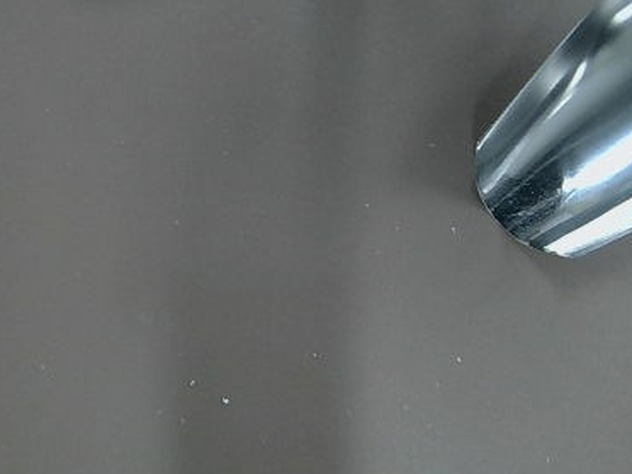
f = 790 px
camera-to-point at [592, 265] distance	39 cm
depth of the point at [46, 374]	41 cm
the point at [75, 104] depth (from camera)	41 cm
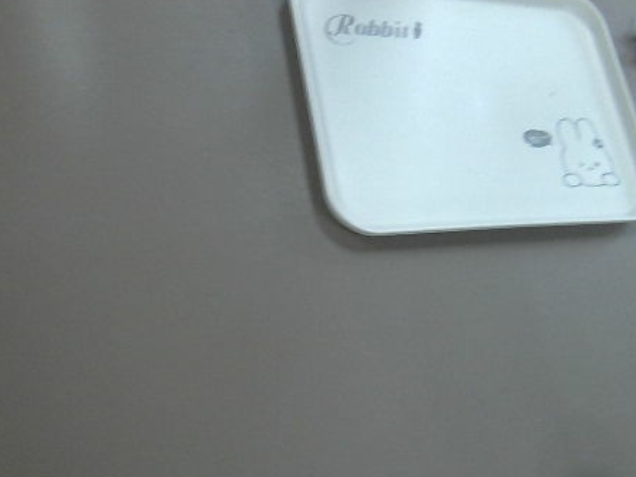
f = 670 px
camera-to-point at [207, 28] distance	47 cm
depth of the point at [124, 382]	36 cm
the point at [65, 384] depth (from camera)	35 cm
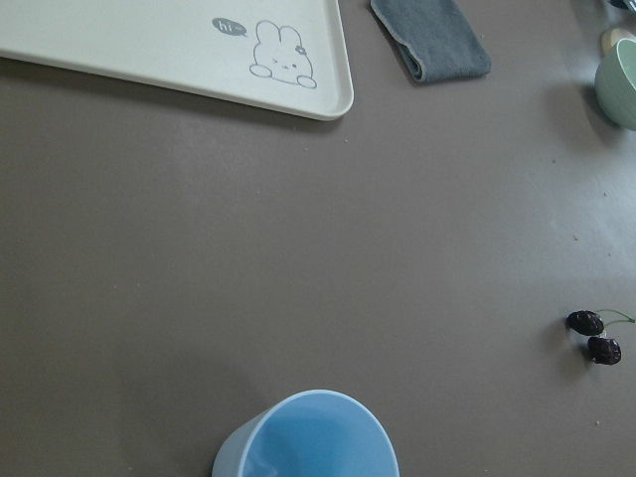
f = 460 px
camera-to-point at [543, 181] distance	52 cm
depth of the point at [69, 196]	29 cm
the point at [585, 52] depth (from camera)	68 cm
